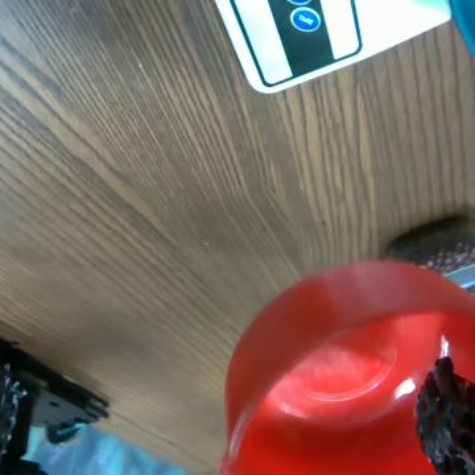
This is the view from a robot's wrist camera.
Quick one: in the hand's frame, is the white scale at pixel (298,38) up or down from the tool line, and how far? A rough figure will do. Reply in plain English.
Just 3 in up.
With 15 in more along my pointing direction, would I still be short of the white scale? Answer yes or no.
No
